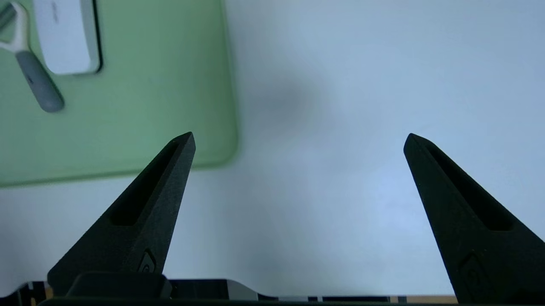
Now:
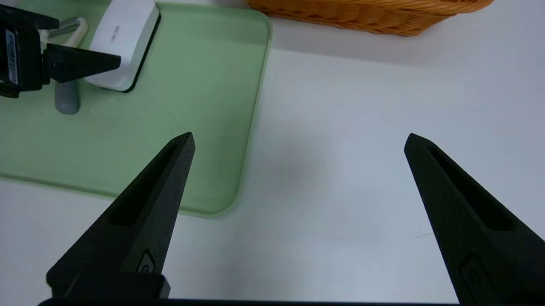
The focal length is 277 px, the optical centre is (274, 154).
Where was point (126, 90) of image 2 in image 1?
[96, 70]
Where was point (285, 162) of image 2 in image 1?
[272, 96]
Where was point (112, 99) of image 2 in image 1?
[87, 83]
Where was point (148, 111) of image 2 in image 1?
[126, 85]
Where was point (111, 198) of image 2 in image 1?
[130, 175]
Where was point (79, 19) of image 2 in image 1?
[13, 5]
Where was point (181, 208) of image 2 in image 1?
[192, 167]
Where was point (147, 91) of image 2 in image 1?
[117, 65]
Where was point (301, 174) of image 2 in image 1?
[290, 104]
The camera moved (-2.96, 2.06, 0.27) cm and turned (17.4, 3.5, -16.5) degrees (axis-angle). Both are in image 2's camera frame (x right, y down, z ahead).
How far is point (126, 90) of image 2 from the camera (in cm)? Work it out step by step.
In image 1: (96, 70)
Lens distortion: small
With the camera's turn undone = (96, 70) rotated by (-17.4, -3.5, 16.5) degrees = (104, 107)
Disparity in x = 104 - 126 = -22 px
Pixels from centre = 104 - 274 = -170 px
Depth = (focal length * move right - pixels from centre * move ahead) / disparity = (277 * (-2.96) - (-170) * 0.27) / (-22) = (-819.92 - (-45.9)) / (-22) = -774.02 / (-22) = 35.2 cm
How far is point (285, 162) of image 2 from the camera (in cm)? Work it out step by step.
In image 1: (272, 96)
Lens distortion: small
With the camera's turn undone = (272, 96) rotated by (-17.4, -3.5, 16.5) degrees = (260, 179)
Disparity in x = 260 - 285 = -25 px
Pixels from centre = 260 - 274 = -14 px
Depth = (focal length * move right - pixels from centre * move ahead) / disparity = (277 * (-2.96) - (-14) * 0.27) / (-25) = (-819.92 - (-3.78)) / (-25) = -816.14 / (-25) = 32.6 cm
